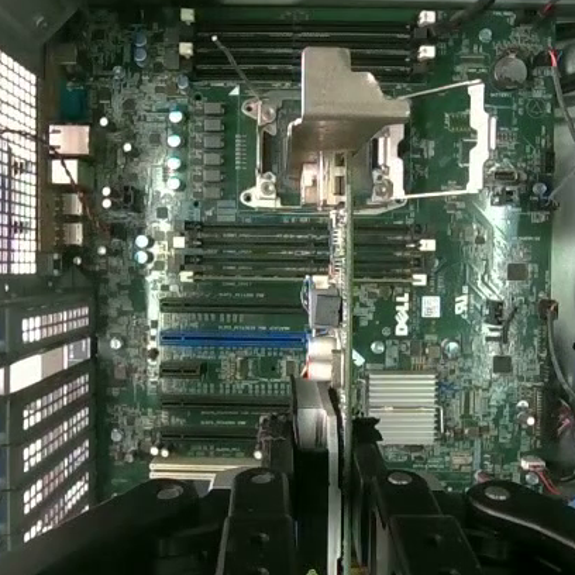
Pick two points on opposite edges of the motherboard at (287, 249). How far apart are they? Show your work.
True size ≈ 27.7 cm
Endpoints: (98, 254), (549, 243)
Apparent size = √((549 − 98)² + (254 − 243)²) = 451 px
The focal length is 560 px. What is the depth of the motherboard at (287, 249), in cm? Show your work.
Distance = focal length × true size / apparent size = 560 × 27.7 / 451 = 34.4 cm
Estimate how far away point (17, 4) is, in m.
0.26
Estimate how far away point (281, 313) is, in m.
0.34
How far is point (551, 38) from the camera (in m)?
0.34
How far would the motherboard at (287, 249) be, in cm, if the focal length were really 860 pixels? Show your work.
Distance = focal length × true size / apparent size = 860 × 27.7 / 451 = 52.8 cm
